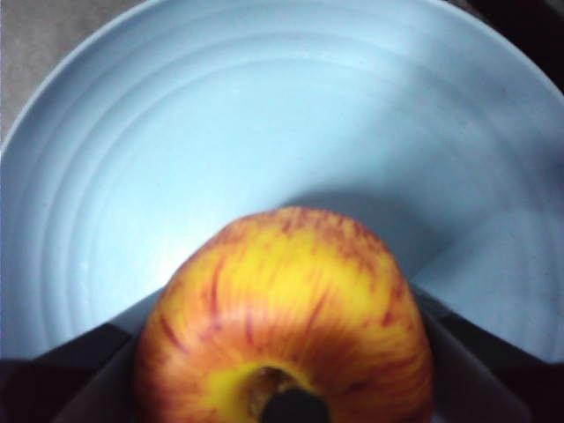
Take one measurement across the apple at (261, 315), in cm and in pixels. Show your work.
Actual span: about 5.7 cm
Edge pixels: (150, 315), (419, 315)
Span in pixels = 419 - 150 = 269 px
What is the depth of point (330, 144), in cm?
13.4
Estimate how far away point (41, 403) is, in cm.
6.3
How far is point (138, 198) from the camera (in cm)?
14.1
